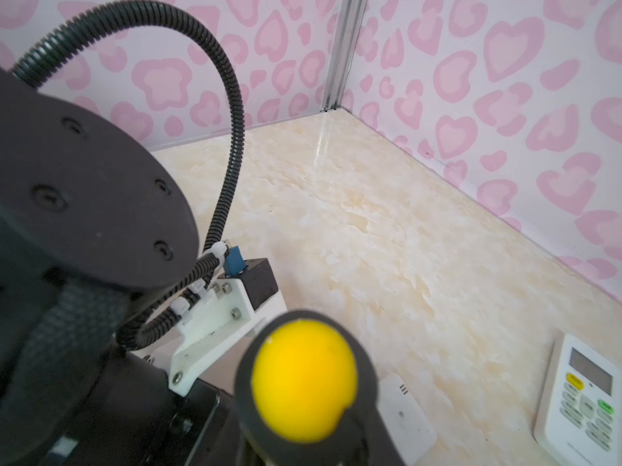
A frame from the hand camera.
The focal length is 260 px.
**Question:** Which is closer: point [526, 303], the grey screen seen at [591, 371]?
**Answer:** The grey screen seen at [591, 371].

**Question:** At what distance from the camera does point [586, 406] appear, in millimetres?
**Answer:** 248mm.

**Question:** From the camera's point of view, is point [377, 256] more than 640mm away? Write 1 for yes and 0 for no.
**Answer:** 0

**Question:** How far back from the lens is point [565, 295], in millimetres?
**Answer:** 359mm.

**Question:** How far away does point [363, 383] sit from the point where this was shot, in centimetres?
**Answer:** 6cm.

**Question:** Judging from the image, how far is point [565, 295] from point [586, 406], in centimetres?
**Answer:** 16cm.

